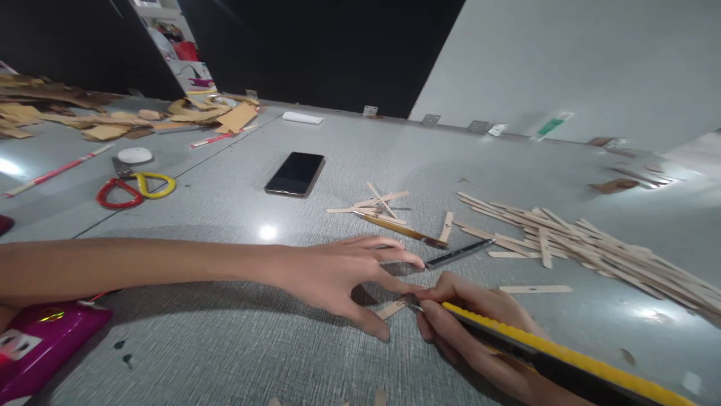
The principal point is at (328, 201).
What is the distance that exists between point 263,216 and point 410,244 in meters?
0.225

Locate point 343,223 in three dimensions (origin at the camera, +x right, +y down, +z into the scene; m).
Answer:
(0.024, 0.045, 0.285)

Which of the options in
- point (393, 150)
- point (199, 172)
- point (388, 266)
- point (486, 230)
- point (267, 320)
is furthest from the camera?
point (393, 150)

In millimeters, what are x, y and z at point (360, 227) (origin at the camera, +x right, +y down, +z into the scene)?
(49, 54, 280)

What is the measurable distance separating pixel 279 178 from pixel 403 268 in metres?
0.277

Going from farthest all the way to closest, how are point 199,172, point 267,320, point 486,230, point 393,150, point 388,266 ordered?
point 393,150 > point 199,172 > point 486,230 > point 388,266 > point 267,320

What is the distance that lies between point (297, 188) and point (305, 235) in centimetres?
11.6

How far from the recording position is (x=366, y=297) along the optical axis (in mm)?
205

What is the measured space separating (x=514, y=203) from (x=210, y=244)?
1.637 ft

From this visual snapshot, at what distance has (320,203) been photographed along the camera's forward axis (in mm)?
313

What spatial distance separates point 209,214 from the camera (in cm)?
28.2

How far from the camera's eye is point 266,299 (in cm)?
19.8

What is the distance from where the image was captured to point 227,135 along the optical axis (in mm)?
477

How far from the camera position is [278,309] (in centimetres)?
19.1

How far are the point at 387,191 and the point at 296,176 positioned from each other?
178 millimetres

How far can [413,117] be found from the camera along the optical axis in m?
0.652

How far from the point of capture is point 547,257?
10.14 inches

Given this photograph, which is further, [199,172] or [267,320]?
[199,172]

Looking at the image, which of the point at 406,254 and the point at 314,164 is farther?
the point at 314,164

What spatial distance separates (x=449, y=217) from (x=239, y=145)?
0.498m

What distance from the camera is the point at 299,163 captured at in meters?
0.383

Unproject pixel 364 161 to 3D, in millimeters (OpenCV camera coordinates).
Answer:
(85, -124, 428)
